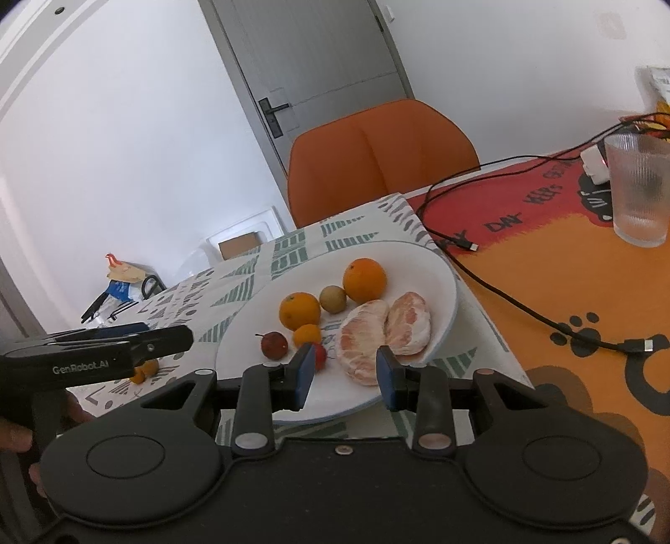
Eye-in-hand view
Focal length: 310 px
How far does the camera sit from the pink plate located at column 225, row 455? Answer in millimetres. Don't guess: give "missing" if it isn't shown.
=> missing
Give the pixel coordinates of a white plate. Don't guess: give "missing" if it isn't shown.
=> column 444, row 289
